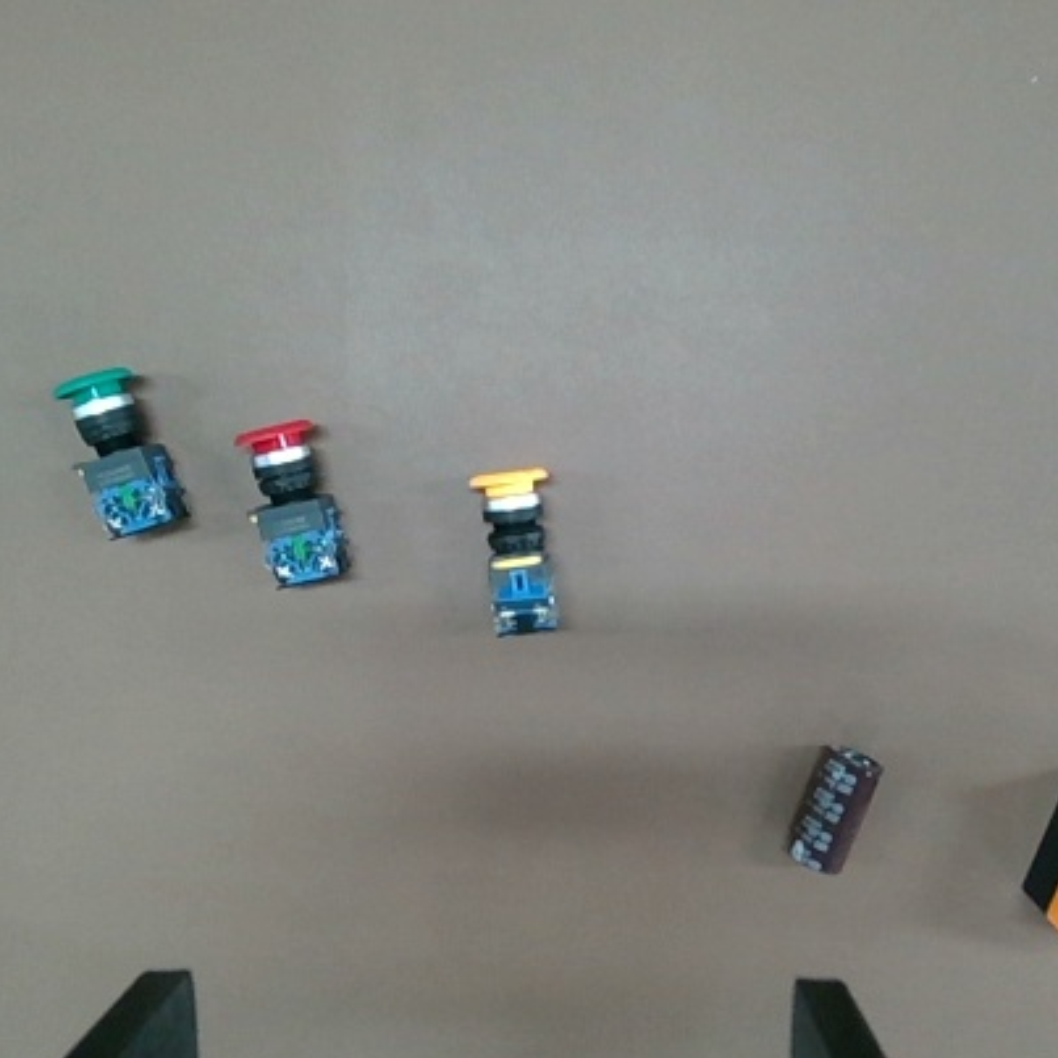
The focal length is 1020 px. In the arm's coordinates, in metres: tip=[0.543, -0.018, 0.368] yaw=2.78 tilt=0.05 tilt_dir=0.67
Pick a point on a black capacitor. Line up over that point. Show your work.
Black capacitor: pixel (841, 786)
Going straight down, the gripper lands at: (560, 637)
Gap right in the picture ≈ 0.143 m
Gap up in the picture ≈ -0.075 m
Picture right, in the arm's axes = (cos(yaw), sin(yaw)) = (cos(2.78), sin(2.78)) = (-0.935, 0.354)
Picture up, in the arm's axes = (-sin(yaw), cos(yaw)) = (-0.354, -0.935)
Move = gap right × picture right + gap up × picture up = 0.143 × (-0.935, 0.354) + (-0.075) × (-0.354, -0.935) = (-0.107, 0.121) m
Target = tip + move = (0.543, -0.018) + (-0.107, 0.121) = (0.436, 0.103) m
Distance to move = √((-0.107)² + 0.121²) = 0.162 m
Lined up before the move (within 0.02 m)? 0.162 ≥ 0.02, so no
